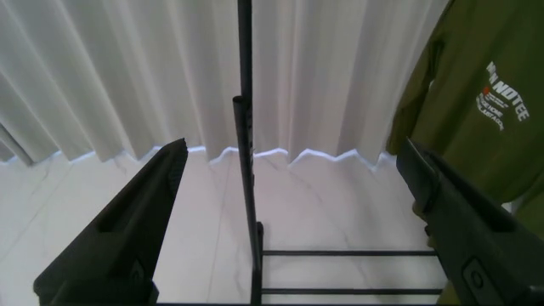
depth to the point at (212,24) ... 102 centimeters.
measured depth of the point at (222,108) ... 128 centimeters.
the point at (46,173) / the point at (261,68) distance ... 119 centimeters.
